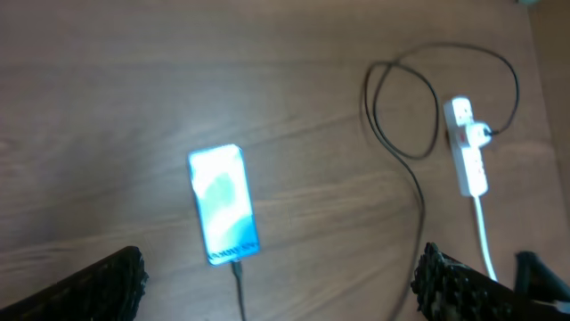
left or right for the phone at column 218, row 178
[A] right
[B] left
[B] left

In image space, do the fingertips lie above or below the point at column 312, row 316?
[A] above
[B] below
[A] above

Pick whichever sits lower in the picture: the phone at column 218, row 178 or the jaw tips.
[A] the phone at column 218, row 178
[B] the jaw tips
[B] the jaw tips

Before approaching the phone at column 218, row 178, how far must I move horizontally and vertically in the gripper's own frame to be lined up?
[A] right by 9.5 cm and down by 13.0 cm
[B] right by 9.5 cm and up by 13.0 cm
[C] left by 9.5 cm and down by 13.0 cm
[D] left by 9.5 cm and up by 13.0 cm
[C] left by 9.5 cm and down by 13.0 cm

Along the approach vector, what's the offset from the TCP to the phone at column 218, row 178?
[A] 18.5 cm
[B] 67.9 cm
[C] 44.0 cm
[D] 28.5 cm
[D] 28.5 cm

